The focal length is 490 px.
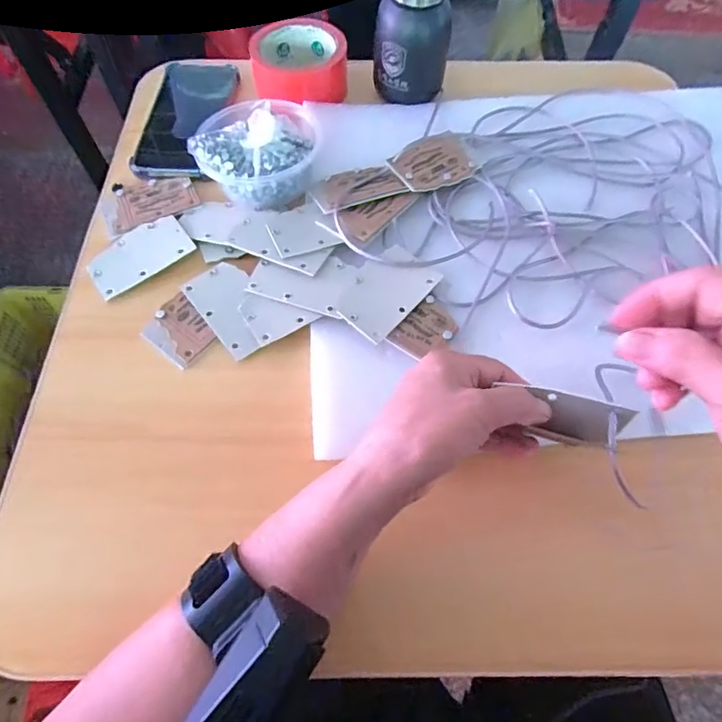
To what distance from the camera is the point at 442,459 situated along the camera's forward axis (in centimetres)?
26.0

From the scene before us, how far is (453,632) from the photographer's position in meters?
0.303

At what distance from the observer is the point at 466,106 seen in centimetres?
50.2

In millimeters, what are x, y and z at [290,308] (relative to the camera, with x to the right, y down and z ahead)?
(-56, -41, 385)

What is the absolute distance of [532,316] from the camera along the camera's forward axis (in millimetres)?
383

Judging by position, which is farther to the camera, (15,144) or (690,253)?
(15,144)

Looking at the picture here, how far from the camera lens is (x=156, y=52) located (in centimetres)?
85.7

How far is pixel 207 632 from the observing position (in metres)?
0.238

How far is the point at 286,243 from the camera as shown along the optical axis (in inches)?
15.99

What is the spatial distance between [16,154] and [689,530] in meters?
1.902

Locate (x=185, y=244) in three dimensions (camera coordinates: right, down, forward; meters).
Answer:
(-0.150, -0.100, 0.422)

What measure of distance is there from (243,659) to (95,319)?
11.62 inches

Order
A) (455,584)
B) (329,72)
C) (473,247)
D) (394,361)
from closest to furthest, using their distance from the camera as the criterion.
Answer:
(455,584)
(394,361)
(473,247)
(329,72)

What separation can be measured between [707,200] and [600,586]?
35.5 cm

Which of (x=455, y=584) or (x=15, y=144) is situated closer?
(x=455, y=584)

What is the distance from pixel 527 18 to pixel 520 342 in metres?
0.838

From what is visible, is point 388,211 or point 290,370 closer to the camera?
point 290,370

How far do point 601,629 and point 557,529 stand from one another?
0.201 ft

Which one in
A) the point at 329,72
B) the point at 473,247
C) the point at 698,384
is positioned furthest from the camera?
the point at 329,72

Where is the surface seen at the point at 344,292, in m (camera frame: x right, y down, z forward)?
(-0.013, -0.054, 0.389)

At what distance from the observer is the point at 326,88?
505mm

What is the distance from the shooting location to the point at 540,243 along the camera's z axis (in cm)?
41.0

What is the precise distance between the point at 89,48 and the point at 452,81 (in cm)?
65.5
